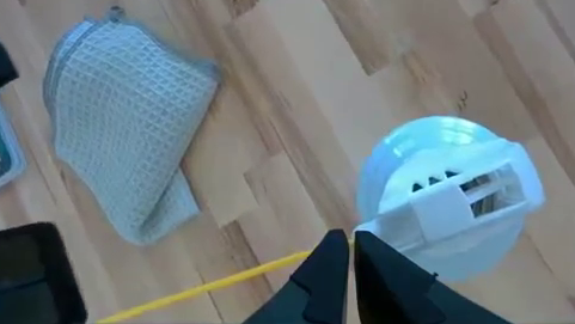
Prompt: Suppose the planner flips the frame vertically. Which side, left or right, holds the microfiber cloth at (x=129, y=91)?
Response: Left.

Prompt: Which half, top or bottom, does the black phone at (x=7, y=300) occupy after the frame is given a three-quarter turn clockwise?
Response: Bottom.

